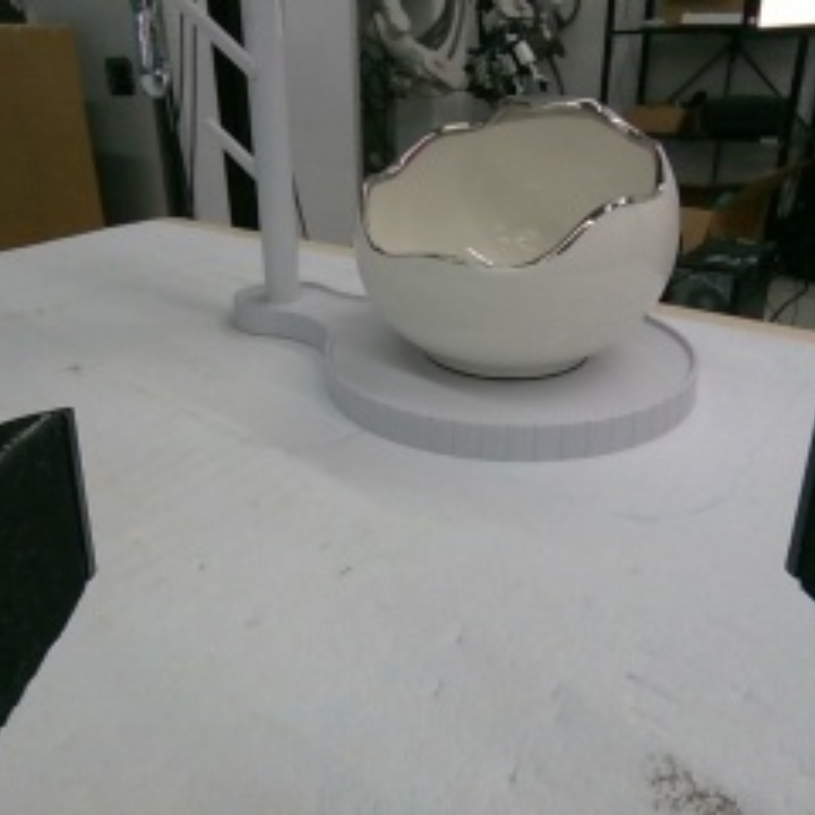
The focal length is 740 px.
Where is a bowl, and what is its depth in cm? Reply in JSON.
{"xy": [517, 229], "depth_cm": 35.4}
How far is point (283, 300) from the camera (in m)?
0.421
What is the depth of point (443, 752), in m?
0.162
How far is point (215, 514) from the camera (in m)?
0.251
